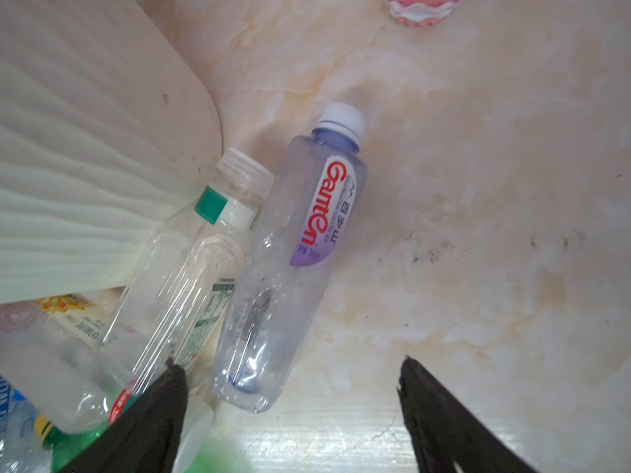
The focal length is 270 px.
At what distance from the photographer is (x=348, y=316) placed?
0.192 meters

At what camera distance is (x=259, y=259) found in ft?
0.528

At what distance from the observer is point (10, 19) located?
87 mm

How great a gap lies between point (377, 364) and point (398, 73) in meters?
0.197

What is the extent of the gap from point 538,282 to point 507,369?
0.051 metres

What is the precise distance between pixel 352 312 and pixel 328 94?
0.161m

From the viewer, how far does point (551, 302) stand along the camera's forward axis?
0.168 meters

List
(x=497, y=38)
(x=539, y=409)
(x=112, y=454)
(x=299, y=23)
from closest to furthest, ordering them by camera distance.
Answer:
(x=112, y=454), (x=539, y=409), (x=497, y=38), (x=299, y=23)

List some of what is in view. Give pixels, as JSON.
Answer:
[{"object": "clear purple-labelled bottle", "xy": [284, 253]}]

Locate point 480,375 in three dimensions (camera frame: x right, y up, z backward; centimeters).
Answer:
(9.8, -7.8, -17.2)

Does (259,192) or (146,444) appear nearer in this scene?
(146,444)

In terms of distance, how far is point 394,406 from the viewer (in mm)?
180

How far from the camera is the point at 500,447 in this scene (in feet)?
0.219

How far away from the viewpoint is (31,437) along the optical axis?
20.5 cm

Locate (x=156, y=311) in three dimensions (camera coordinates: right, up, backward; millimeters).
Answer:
(-109, -47, -173)

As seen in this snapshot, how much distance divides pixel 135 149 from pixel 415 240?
0.609 feet

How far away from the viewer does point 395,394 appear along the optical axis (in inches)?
7.10

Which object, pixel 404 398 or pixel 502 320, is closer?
pixel 404 398
